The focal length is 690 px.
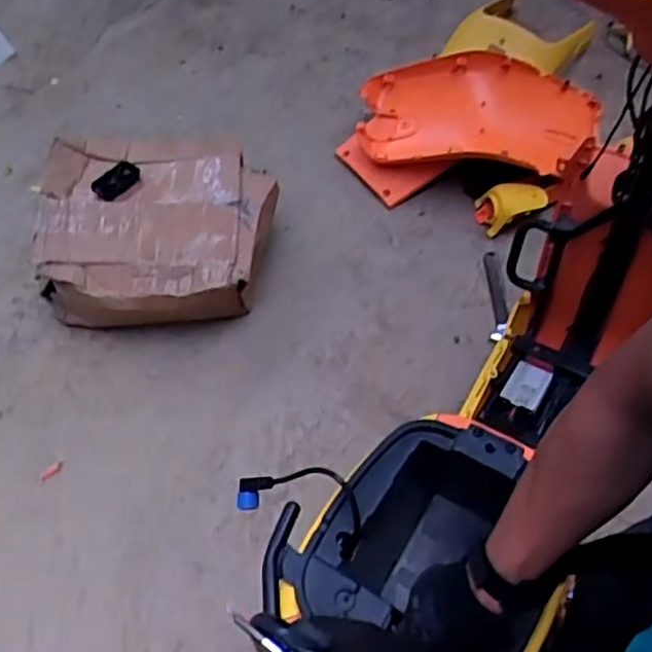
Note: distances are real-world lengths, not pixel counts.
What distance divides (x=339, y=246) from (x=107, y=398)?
649 millimetres

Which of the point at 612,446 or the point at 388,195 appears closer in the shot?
the point at 612,446

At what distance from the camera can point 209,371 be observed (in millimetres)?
1531

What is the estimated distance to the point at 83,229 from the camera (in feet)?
4.727

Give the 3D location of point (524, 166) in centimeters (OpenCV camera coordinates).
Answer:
(50.9, -40.9, 178.1)

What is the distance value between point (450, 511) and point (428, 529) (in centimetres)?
4.4

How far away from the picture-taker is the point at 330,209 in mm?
1722

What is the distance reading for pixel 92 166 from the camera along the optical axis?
1539 mm

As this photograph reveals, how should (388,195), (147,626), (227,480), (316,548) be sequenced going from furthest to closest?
(388,195)
(227,480)
(147,626)
(316,548)

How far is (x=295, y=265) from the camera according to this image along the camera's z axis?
165.7 cm

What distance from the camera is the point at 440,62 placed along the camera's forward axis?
1.814 m

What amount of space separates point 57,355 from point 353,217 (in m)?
0.767

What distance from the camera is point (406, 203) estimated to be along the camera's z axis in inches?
70.01

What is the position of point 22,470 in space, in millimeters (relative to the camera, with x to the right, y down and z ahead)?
(-620, 295, 1413)

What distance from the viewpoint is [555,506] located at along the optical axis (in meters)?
0.545

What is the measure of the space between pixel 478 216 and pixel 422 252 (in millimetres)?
183

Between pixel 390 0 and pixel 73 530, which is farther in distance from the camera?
pixel 390 0

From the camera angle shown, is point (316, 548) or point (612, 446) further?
point (316, 548)

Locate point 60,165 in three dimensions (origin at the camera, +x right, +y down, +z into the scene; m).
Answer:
(-0.577, -0.349, 1.507)

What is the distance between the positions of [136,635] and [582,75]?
6.249 ft

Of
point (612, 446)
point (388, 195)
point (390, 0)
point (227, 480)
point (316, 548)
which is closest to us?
point (612, 446)

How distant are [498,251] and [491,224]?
72 millimetres

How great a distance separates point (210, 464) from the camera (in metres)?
1.445
